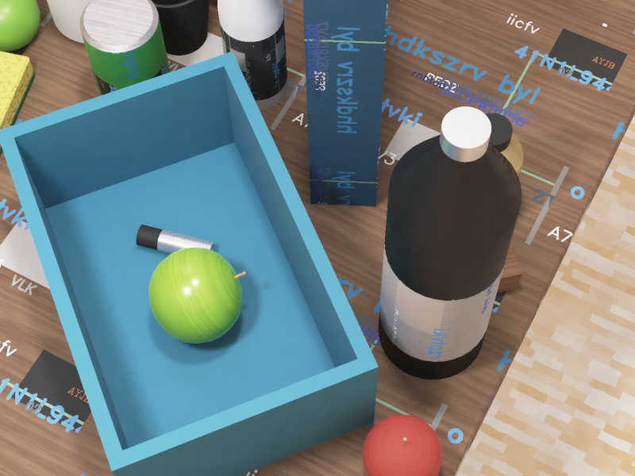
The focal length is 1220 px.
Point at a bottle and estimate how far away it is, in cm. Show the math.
Pixel: (445, 247)
Edge pixels: (386, 226), (505, 259)
Size in the image = √((505 - 386)² + (259 - 226)²) = 123 px
Real size ≈ 8.5 cm
Distance = focal length × real size / size in the image = 1220 × 8.5 / 123 = 84.3 cm
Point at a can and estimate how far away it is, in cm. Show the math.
Pixel: (123, 43)
Edge pixels: (86, 50), (160, 28)
Size in the image = √((160 - 86)² + (50 - 28)²) = 77 px
Real size ≈ 6.4 cm
Distance = focal length × real size / size in the image = 1220 × 6.4 / 77 = 101.4 cm
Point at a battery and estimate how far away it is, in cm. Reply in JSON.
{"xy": [168, 240], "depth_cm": 103.0}
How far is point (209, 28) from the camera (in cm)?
115.8
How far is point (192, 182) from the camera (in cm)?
107.7
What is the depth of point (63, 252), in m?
1.046
